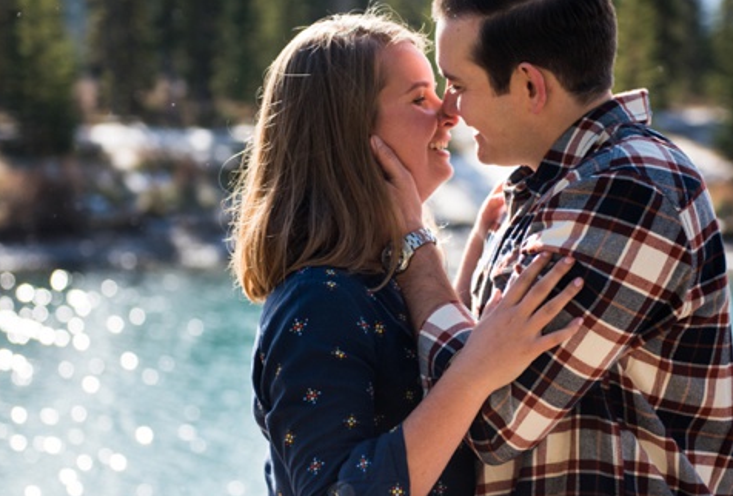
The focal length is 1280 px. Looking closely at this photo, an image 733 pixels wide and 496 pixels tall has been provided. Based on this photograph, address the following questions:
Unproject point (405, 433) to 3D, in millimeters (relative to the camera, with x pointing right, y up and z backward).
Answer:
(61, -289, -1997)

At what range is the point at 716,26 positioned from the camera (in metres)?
36.9

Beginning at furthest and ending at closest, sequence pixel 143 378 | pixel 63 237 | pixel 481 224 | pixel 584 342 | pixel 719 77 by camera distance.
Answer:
pixel 719 77 → pixel 63 237 → pixel 143 378 → pixel 481 224 → pixel 584 342

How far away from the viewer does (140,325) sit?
19.2 metres

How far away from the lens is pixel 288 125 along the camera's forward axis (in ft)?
7.36

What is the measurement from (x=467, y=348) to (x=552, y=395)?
0.51ft

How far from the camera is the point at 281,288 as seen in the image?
2154 millimetres

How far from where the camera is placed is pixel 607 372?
2.11 metres

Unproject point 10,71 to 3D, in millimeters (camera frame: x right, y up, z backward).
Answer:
(-8856, 4382, -31974)

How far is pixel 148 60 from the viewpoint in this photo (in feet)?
116

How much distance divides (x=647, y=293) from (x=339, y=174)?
0.56 m

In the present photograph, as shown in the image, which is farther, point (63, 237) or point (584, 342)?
point (63, 237)

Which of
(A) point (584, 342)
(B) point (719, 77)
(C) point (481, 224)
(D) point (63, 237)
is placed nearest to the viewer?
(A) point (584, 342)

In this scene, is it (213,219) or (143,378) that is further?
(213,219)

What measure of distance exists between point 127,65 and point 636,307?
33915 mm

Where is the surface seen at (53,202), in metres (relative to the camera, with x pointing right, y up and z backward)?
(-6.53, 0.95, -26.83)

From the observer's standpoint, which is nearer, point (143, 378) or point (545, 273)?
point (545, 273)

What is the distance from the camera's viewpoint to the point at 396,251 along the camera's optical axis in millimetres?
2205

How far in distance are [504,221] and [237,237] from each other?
50 centimetres

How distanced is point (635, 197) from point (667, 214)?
0.06 m

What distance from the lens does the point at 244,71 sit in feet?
113

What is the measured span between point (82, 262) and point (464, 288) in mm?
22477

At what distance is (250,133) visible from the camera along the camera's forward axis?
249 centimetres
